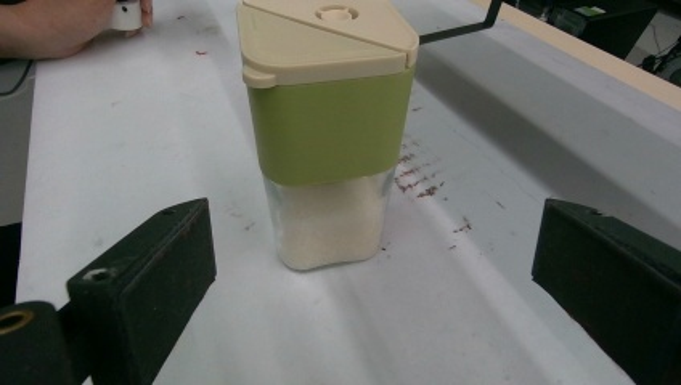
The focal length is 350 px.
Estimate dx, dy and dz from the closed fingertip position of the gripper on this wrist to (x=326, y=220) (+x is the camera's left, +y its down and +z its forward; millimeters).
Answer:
(15, 7, 50)

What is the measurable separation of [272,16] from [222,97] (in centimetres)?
19.8

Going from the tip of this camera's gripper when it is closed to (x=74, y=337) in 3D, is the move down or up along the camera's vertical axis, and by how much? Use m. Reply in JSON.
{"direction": "down", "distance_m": 0.018}

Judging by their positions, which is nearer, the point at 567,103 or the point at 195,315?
the point at 195,315

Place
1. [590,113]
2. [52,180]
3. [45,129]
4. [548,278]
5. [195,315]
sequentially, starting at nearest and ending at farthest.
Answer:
[548,278] < [195,315] < [52,180] < [45,129] < [590,113]

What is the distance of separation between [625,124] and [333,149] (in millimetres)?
297

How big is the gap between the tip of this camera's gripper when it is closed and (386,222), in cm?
10.9

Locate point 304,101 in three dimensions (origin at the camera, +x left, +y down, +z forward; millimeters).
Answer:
(11, -29, 111)

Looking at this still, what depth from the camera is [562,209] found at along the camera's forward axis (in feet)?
0.277

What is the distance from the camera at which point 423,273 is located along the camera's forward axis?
0.196 meters

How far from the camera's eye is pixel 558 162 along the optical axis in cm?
25.9

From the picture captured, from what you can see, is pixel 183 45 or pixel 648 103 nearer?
pixel 648 103

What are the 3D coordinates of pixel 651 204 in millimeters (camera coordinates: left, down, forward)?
(-210, 8, 234)

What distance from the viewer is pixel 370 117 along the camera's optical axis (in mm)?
122

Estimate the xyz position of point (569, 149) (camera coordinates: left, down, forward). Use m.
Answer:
(-0.178, -0.033, 0.269)

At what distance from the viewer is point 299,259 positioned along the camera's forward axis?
184 mm

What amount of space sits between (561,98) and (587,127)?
0.042 metres

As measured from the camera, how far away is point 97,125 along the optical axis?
27.4cm

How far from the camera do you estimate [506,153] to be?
0.265 m

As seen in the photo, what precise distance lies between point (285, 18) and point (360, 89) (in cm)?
4.0

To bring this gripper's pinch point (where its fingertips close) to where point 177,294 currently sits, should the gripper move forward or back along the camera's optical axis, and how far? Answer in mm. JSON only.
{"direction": "back", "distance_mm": 37}

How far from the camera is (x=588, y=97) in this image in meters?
0.319

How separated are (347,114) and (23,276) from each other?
202mm

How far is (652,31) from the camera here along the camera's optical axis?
1.520 m

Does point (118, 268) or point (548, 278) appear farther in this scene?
point (548, 278)

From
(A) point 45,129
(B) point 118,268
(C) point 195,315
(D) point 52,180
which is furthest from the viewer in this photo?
(A) point 45,129

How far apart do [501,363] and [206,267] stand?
0.147 meters
